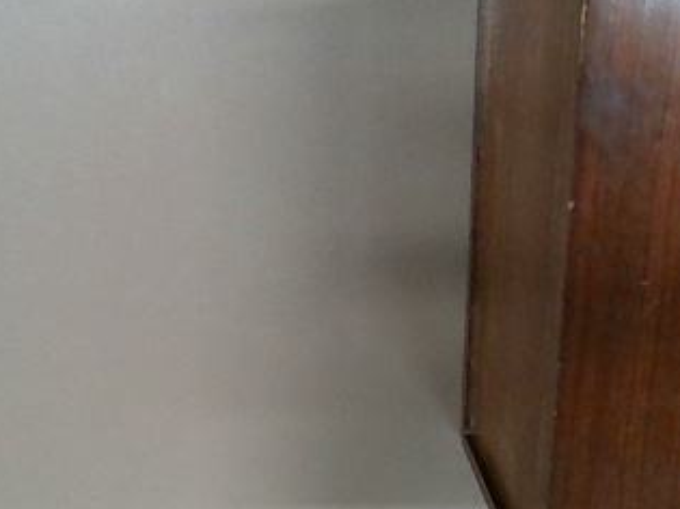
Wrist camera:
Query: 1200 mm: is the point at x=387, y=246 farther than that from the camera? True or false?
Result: false
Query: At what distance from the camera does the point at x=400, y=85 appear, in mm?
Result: about 591 mm
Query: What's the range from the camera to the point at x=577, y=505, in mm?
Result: about 446 mm
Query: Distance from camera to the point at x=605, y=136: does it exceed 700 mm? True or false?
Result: false
